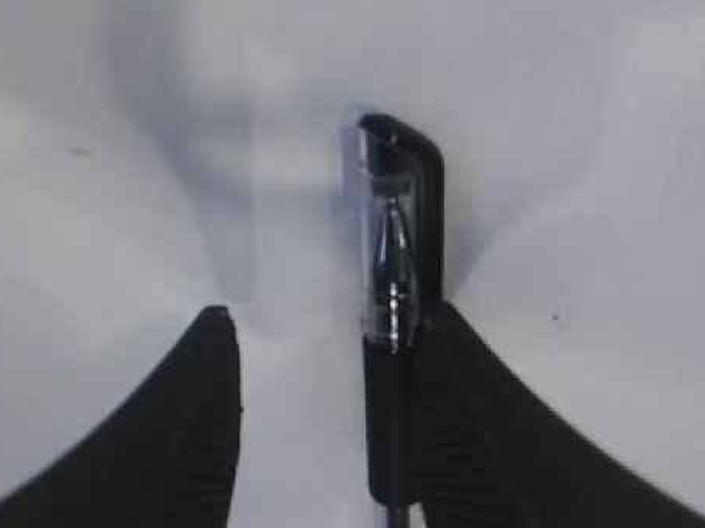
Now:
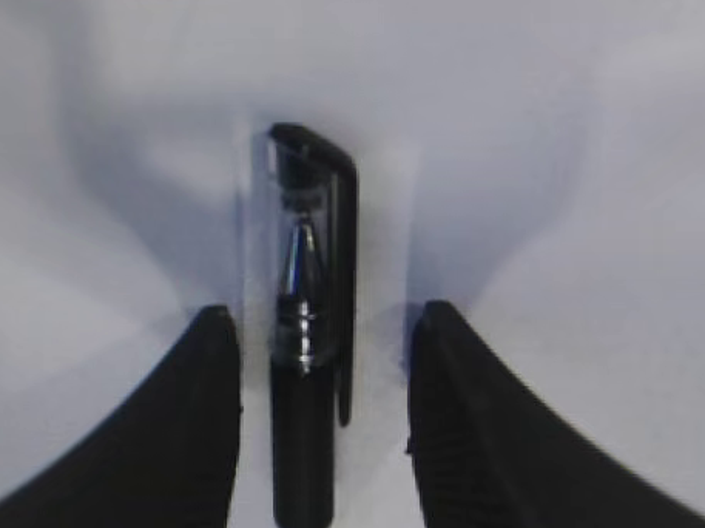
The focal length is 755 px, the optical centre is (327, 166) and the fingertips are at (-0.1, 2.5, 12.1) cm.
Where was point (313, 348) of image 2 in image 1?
[400, 326]
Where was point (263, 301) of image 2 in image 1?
[354, 283]
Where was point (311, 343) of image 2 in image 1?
[399, 322]
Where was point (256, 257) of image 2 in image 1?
[349, 241]
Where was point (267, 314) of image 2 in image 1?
[359, 294]
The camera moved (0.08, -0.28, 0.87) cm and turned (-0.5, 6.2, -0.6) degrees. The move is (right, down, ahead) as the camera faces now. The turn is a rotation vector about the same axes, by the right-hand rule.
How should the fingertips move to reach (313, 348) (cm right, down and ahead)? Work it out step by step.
In image 1: (400, 326)
Lens distortion: small
Without the rotation = (400, 326) rotated by (0.5, -6.2, 0.6) degrees = (316, 319)
Disparity in y = 319 - 348 = -29 px
Pixels from centre = 319 - 166 = 153 px
Depth = (focal length * move down - pixels from centre * move ahead) / disparity = (755 * (-0.28) - 153 * 0.87) / (-29) = (-211.4 - 133.11) / (-29) = -344.51 / (-29) = 11.9 cm
Right of the camera = (x - centre x) * depth / focal length = (313 - 327) * 11.9 / 755 = -0.2 cm
Down from the camera = (y - centre y) * depth / focal length = (348 - 166) * 11.9 / 755 = 2.9 cm
From the fingertips = (right, down, depth) - fingertips = (-0.2, 2.9, 11.9) - (-0.1, 2.5, 12.1) = (-0.1, 0.4, -0.2) cm
Between the fingers? yes
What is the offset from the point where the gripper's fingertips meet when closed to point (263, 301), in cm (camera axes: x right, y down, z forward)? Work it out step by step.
In image 1: (354, 283)
Lens distortion: small
Without the rotation = (354, 283) rotated by (0.5, -6.2, 0.6) degrees = (271, 276)
Disparity in y = 276 - 301 = -25 px
Pixels from centre = 276 - 166 = 110 px
Depth = (focal length * move down - pixels from centre * move ahead) / disparity = (755 * (-0.28) - 110 * 0.87) / (-25) = (-211.4 - 95.7) / (-25) = -307.1 / (-25) = 12.3 cm
Right of the camera = (x - centre x) * depth / focal length = (263 - 327) * 12.3 / 755 = -1.0 cm
Down from the camera = (y - centre y) * depth / focal length = (301 - 166) * 12.3 / 755 = 2.2 cm
From the fingertips = (right, down, depth) - fingertips = (-1.0, 2.2, 12.3) - (-0.1, 2.5, 12.1) = (-0.9, -0.3, 0.2) cm
Between the fingers? yes
